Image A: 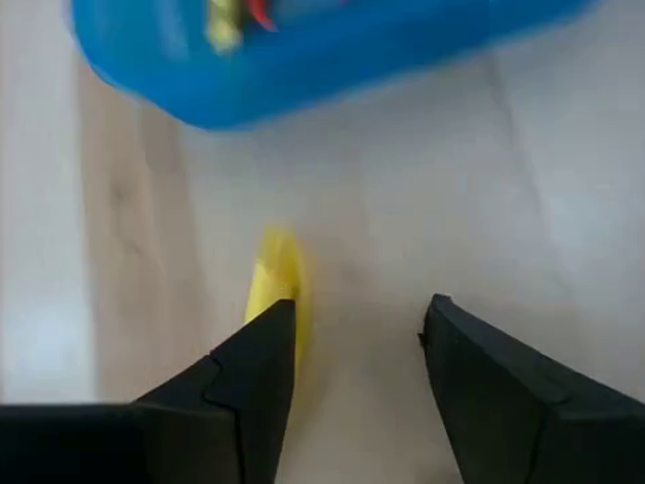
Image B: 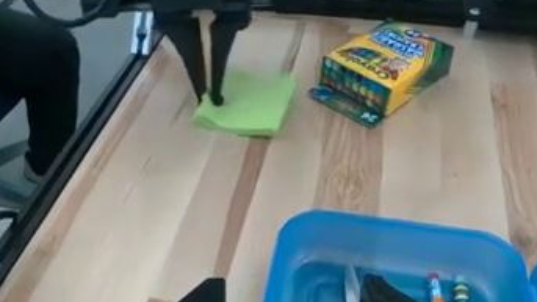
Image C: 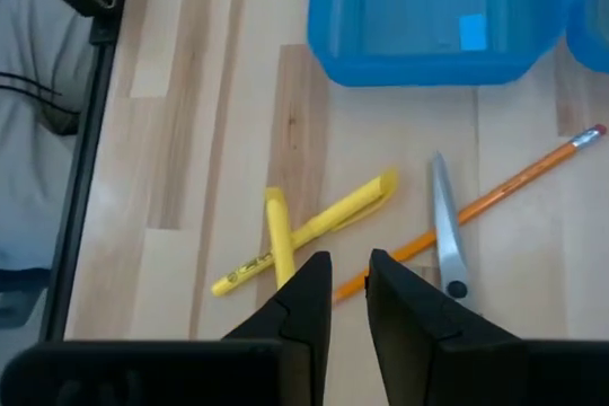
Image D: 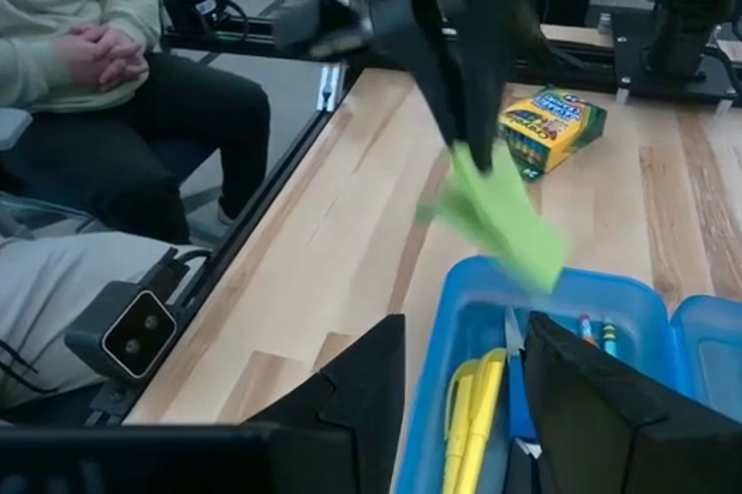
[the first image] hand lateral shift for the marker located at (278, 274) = left by 0.8 inches
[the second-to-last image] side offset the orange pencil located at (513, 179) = right by 4.1 inches
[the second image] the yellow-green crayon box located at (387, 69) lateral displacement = right by 4.3 inches
